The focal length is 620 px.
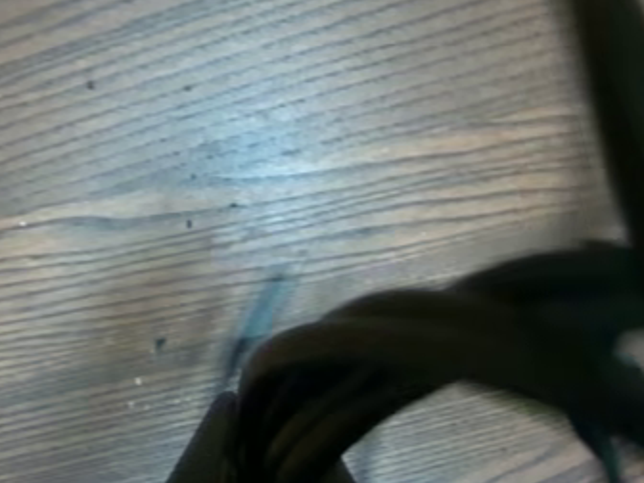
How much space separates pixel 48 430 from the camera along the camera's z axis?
271 mm

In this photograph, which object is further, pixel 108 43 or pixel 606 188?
pixel 606 188

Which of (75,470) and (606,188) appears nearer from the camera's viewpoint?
(75,470)

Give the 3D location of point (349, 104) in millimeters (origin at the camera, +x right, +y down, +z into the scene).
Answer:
(13, -66, 300)

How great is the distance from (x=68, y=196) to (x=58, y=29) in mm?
77

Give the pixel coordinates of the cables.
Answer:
[464, 332]

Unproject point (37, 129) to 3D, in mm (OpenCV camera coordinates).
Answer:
(-129, -51, 270)

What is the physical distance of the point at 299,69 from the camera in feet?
0.967

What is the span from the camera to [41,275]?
0.270m

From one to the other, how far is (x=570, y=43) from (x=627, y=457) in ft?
0.693

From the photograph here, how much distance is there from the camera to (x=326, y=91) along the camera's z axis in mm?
297

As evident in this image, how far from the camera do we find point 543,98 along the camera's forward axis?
1.051ft

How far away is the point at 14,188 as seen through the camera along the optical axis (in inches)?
10.54

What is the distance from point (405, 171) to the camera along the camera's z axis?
0.306 meters

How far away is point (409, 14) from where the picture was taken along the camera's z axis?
306 mm

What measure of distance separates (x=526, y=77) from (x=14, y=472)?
30.5cm

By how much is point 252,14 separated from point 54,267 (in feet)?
0.489

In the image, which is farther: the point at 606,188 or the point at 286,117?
the point at 606,188
